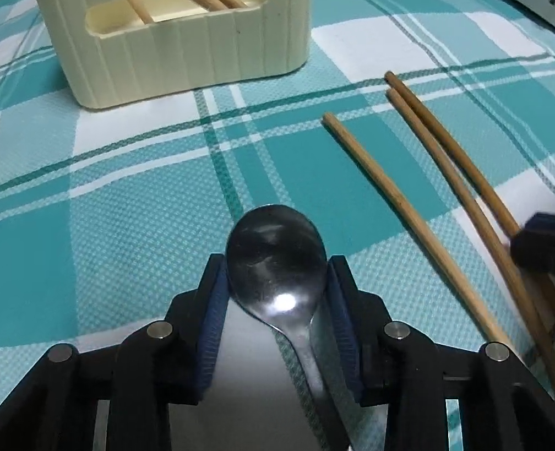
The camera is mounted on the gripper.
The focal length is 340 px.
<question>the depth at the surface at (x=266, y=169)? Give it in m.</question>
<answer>~0.153 metres</answer>
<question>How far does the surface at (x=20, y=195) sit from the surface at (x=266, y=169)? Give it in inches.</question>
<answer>~5.3 inches</answer>
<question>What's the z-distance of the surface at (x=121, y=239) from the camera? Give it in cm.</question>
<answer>~13.3 centimetres</answer>
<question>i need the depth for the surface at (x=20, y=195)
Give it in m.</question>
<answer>~0.144 metres</answer>
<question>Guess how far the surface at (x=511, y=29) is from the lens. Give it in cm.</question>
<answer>~25.2 centimetres</answer>
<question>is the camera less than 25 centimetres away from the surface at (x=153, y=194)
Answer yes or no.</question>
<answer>Yes</answer>
